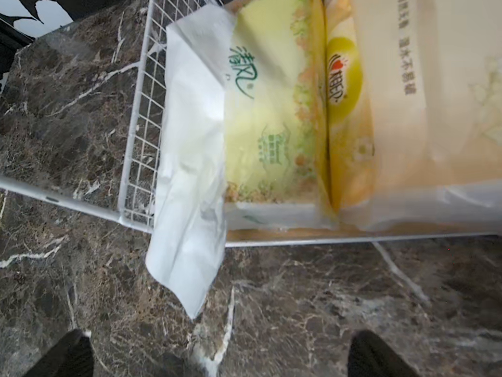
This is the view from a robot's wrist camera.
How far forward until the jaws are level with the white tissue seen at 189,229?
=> 0.060 meters
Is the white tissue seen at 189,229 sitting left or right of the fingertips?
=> left
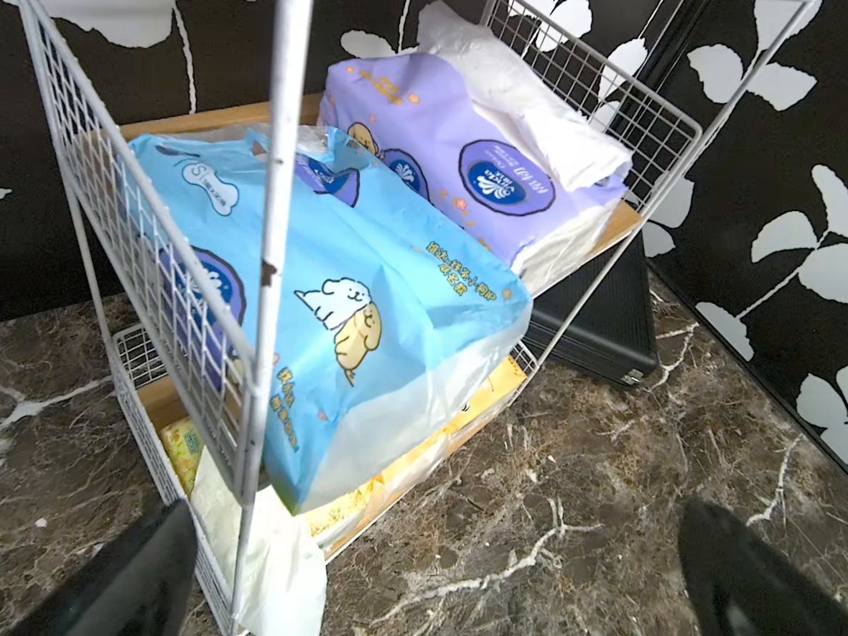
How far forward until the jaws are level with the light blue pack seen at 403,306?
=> 0.072 meters
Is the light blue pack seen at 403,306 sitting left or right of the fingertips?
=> left
